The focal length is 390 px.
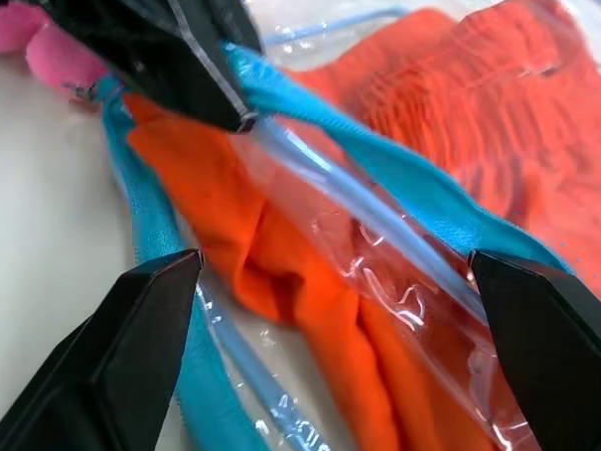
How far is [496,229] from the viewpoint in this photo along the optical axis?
3.82 inches

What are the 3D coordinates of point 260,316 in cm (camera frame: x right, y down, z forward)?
(-1.2, 2.7, 11.7)

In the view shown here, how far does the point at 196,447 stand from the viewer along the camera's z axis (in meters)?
0.099

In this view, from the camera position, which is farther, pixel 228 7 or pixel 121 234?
pixel 121 234

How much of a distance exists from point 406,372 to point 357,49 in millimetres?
143

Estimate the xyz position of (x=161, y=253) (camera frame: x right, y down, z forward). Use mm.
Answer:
(-42, 9, 117)

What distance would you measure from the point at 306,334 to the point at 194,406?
0.035m

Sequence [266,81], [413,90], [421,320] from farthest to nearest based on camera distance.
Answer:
[413,90]
[421,320]
[266,81]

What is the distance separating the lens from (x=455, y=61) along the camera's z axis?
0.521ft

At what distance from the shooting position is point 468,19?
17.4cm

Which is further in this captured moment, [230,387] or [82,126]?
[82,126]

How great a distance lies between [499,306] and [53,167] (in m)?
0.157

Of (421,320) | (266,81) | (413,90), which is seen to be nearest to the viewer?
(266,81)

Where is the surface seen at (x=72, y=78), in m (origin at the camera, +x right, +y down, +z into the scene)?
(-0.090, -0.058, 0.152)

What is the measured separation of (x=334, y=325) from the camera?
10.4 centimetres

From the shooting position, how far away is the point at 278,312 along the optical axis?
0.370 feet

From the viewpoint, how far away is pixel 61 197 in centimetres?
14.1

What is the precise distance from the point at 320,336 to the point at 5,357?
89 mm

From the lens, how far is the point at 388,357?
10.3 cm

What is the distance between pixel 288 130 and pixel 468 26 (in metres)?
0.123

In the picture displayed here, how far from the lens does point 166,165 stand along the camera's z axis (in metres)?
0.118
